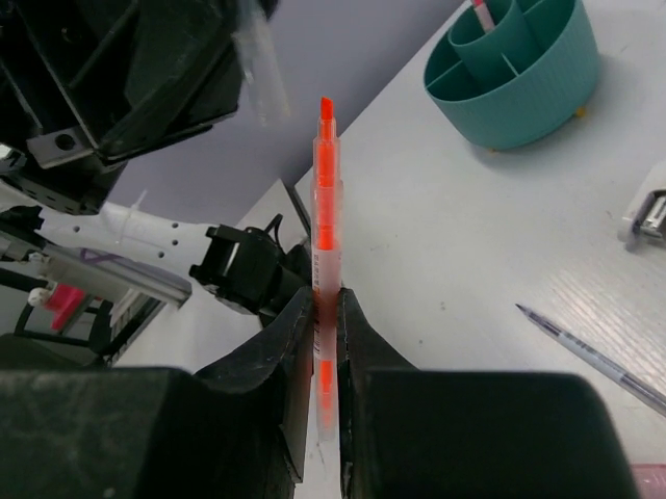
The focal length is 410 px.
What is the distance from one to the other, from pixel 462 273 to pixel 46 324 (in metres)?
1.541

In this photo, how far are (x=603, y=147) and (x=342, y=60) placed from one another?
438 millimetres

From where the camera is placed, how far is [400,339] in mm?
411

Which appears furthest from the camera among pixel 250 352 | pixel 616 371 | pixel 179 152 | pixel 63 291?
pixel 63 291

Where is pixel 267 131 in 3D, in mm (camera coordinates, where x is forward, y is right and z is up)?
(691, -126, 195)

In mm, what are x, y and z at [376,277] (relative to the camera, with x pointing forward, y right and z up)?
(474, 39, -35)

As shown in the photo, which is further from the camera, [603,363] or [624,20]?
[624,20]

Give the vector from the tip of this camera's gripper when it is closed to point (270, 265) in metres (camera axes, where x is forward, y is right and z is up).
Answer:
(0.299, -0.073, -0.002)

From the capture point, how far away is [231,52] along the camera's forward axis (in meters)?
0.112

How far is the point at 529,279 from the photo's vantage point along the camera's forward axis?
34.7cm

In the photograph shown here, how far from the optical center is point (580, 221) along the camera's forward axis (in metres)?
0.341

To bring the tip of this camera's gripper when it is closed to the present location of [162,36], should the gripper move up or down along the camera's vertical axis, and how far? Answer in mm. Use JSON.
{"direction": "up", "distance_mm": 77}

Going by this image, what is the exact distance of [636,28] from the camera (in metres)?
0.394

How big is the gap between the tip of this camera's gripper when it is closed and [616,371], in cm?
23.8

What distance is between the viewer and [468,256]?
0.401 metres

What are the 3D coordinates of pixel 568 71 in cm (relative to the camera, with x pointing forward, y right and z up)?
(34.4, 19.3, 14.9)

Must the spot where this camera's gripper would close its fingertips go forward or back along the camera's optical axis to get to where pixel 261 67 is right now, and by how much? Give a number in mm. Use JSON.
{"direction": "back", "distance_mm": 49}

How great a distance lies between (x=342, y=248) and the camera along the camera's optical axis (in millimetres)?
540

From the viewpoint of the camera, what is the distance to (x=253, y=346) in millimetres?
91

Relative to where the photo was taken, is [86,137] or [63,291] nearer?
[86,137]

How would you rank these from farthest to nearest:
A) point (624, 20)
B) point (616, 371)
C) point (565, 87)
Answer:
1. point (624, 20)
2. point (565, 87)
3. point (616, 371)

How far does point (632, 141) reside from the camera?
34.3 cm

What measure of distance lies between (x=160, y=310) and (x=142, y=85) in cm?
81.5

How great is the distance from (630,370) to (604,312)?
4.4 centimetres

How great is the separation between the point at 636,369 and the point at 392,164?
367 mm

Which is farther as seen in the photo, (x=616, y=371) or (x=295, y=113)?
(x=295, y=113)

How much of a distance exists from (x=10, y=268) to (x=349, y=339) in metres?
1.623
